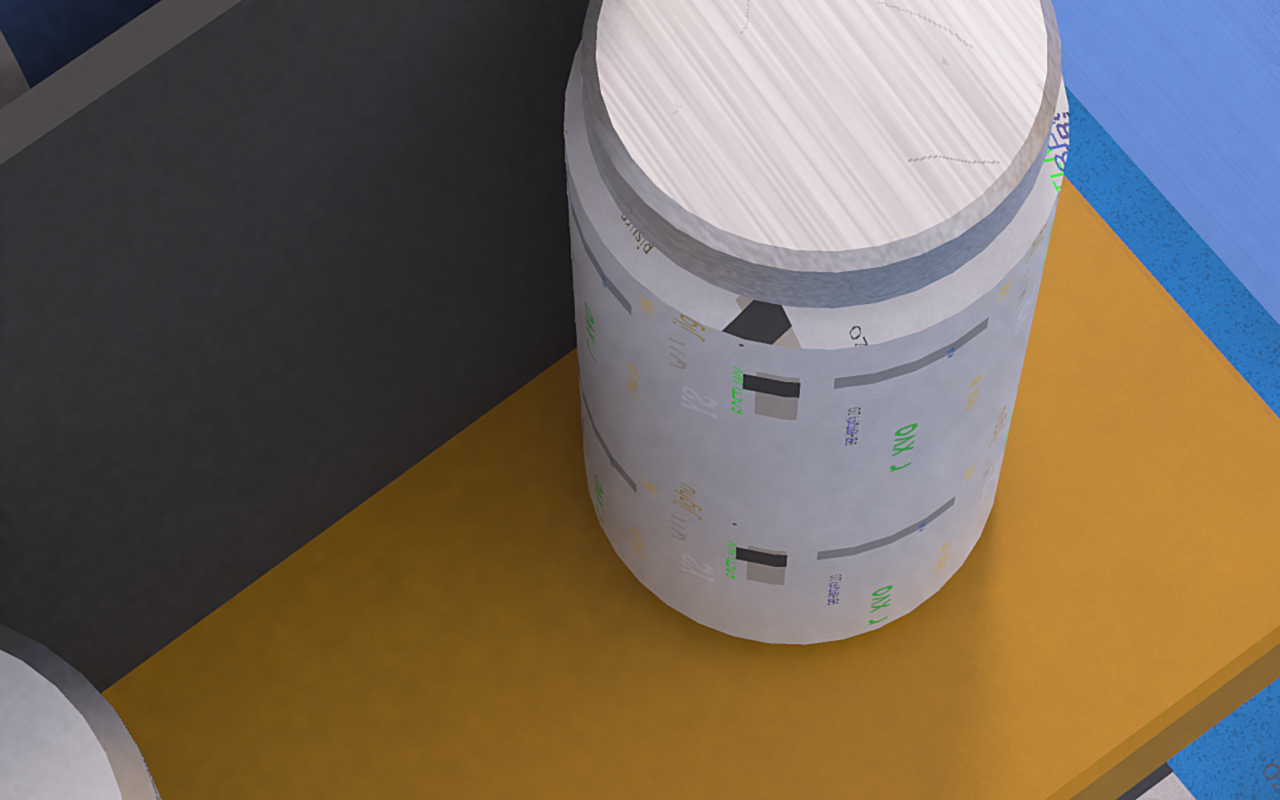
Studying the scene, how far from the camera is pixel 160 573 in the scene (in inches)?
22.57

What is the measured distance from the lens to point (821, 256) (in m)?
0.47

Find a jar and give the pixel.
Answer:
[806, 291]

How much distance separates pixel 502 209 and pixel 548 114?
2.1cm

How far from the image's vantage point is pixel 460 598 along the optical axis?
601 mm

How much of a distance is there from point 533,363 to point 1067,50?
0.89 metres

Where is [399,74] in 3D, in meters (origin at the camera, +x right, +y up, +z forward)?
(-0.032, 0.043, 0.495)

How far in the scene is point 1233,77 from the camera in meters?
1.36

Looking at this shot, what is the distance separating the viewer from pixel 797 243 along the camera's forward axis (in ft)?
1.53

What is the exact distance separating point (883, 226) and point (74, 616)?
0.526 feet

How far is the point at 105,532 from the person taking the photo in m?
0.55

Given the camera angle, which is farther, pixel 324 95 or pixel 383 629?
pixel 383 629

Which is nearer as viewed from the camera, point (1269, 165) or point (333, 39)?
point (333, 39)

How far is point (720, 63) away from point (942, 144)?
0.100ft

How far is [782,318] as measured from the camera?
1.584 ft

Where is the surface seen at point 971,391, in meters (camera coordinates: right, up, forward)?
(0.046, 0.001, 0.518)

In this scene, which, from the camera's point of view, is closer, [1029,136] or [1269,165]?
[1029,136]

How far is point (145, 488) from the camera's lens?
0.55 m
